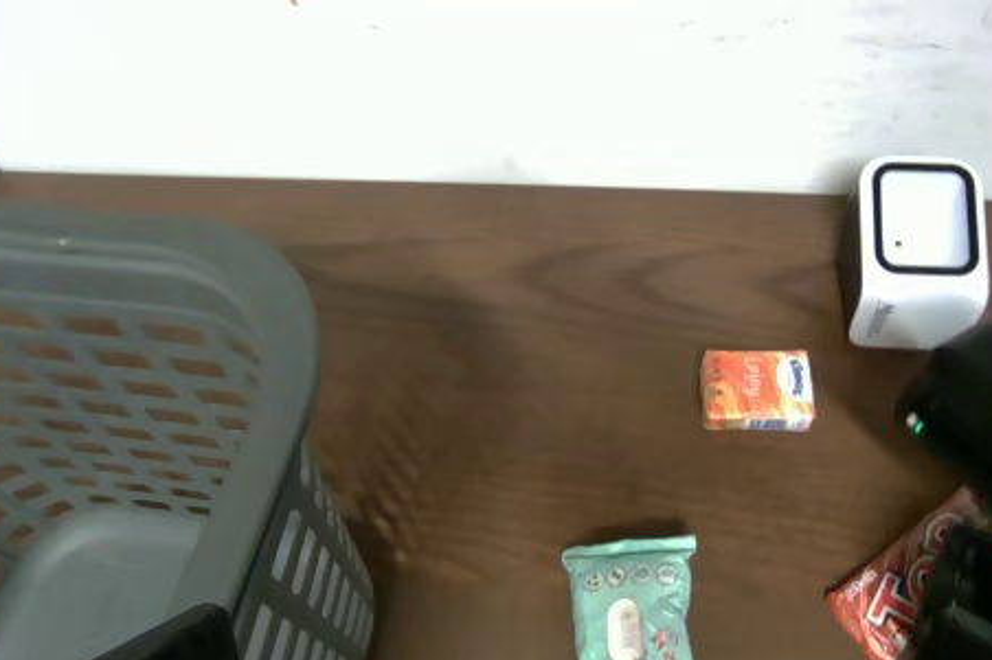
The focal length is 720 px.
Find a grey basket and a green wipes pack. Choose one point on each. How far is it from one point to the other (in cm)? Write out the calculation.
Grey basket: pixel (95, 492), depth ≈ 44.6 cm
Green wipes pack: pixel (633, 579), depth ≈ 42.9 cm
Gap across the image ≈ 34.2 cm
Depth gap = 44.6 − 42.9 = 1.7 cm
Distance = √(gap across the image² + depth gap²) = √(34.2² + 1.7²) = 34.2 cm
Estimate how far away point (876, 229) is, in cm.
50.7
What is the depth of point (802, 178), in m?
0.61
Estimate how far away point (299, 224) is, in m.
0.62
